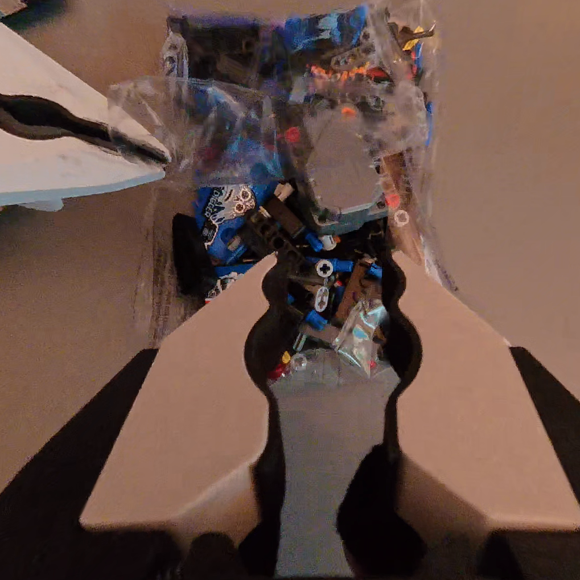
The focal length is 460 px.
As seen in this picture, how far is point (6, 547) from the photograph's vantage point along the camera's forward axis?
2.45 inches

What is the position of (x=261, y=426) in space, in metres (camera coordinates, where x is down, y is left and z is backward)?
(0.023, 0.004, -0.076)

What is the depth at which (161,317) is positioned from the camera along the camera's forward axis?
8.87 inches

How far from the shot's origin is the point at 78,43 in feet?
0.95

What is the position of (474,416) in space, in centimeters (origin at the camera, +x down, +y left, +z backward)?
(2.2, -3.2, -7.5)

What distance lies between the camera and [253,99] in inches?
6.69

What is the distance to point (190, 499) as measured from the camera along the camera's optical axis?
2.60 inches

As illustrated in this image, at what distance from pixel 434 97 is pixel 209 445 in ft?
0.74

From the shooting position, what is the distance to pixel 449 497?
2.49 inches

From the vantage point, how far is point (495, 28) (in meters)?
0.25

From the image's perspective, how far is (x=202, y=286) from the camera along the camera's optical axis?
211mm

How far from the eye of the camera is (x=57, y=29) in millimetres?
298

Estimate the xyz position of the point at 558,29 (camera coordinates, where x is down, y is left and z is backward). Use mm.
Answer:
(-142, -148, -240)
